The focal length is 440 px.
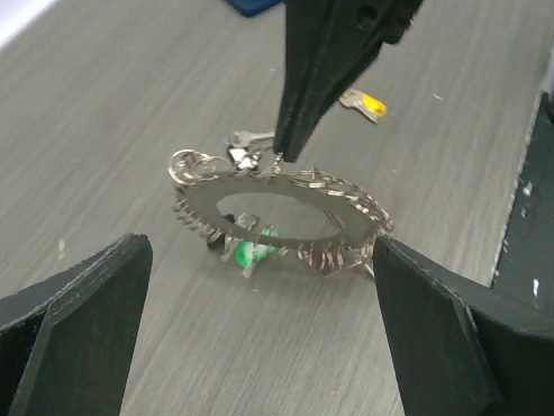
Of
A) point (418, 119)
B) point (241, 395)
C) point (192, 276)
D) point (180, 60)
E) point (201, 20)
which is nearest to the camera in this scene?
point (241, 395)

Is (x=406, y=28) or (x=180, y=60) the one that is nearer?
(x=406, y=28)

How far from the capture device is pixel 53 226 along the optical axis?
0.443 m

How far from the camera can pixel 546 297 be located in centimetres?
34.7

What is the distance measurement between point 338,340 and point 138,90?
379 millimetres

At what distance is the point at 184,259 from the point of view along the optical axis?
0.405 meters

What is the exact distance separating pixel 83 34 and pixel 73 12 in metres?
0.065

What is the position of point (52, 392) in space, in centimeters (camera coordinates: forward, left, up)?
(8.1, 4.1, -3.4)

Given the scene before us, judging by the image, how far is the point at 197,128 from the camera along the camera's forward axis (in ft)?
1.607

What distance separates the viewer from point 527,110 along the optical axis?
446 mm

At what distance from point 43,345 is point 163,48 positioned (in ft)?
1.834

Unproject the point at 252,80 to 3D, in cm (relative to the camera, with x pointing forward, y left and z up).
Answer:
(52.0, 3.0, 15.2)

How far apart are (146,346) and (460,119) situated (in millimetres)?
370

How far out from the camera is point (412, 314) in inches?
4.32

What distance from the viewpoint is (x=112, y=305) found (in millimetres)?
113

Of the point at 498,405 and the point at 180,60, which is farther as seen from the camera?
the point at 180,60

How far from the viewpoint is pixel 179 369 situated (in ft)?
1.160

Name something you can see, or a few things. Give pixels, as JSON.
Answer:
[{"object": "keyring", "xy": [298, 225]}]
